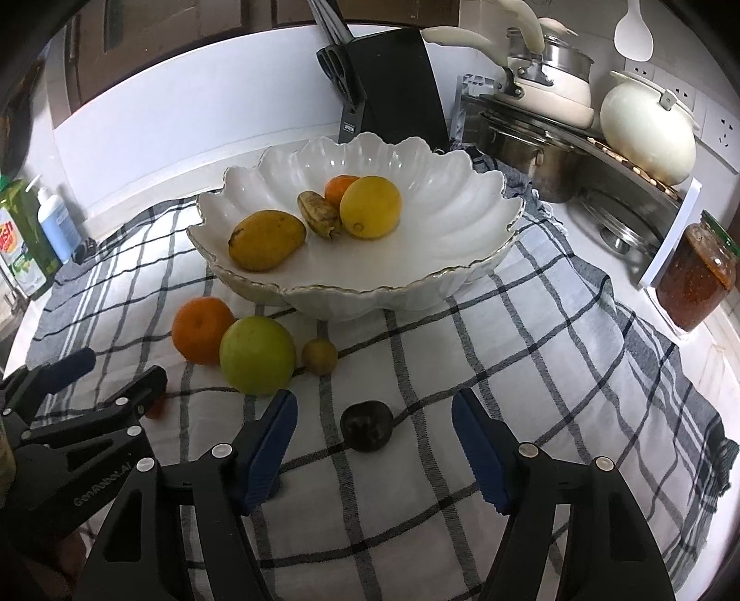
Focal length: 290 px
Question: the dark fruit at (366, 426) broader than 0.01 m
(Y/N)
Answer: Y

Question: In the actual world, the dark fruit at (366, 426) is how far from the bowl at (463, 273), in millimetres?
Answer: 94 mm

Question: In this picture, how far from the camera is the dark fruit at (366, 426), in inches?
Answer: 5.6 in

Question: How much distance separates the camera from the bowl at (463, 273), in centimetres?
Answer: 14.2 cm

